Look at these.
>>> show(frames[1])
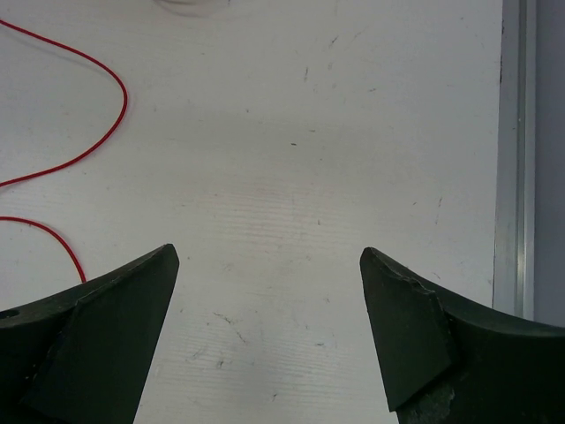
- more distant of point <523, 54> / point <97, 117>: point <523, 54>
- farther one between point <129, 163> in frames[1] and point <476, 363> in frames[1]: point <129, 163> in frames[1]
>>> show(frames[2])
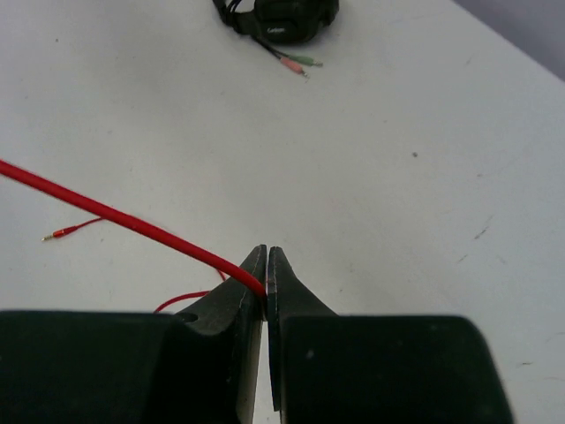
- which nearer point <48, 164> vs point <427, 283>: point <427, 283>
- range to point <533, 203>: 37.1 centimetres
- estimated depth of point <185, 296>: 35.4 centimetres
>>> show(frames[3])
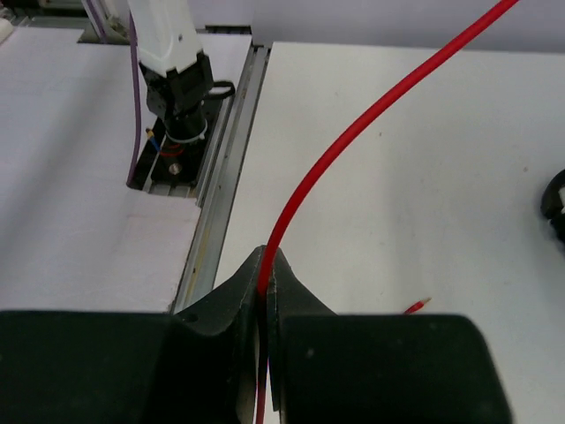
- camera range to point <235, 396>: 6.2 centimetres
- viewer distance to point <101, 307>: 40.6 centimetres
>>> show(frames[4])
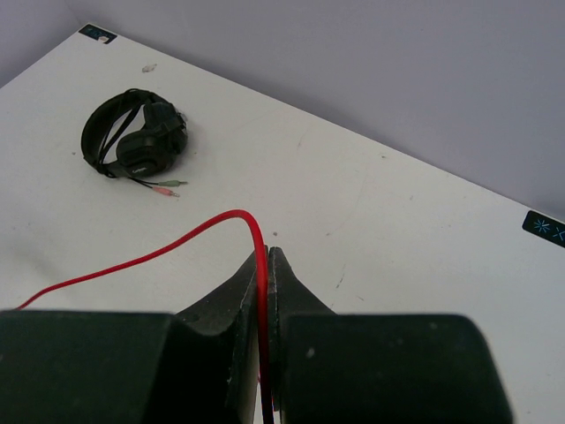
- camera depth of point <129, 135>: 51.5 centimetres
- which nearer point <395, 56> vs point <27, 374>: point <27, 374>
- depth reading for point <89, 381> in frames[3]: 3.0 centimetres
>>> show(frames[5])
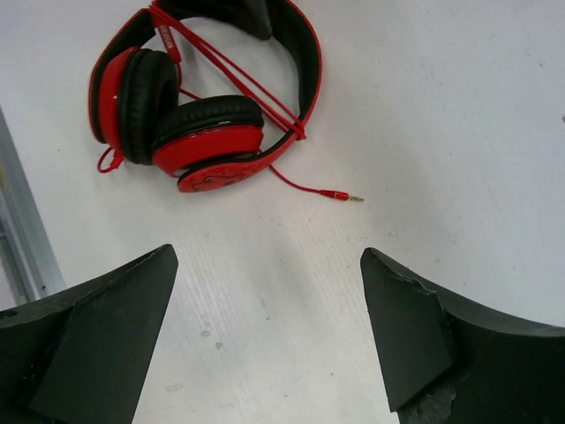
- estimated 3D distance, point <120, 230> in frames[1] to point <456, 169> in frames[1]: 30.3 centimetres
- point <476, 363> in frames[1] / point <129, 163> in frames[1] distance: 29.8 centimetres
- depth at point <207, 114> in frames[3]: 57.9 centimetres
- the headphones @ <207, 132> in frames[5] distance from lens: 23.3 centimetres
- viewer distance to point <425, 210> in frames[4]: 48.0 centimetres
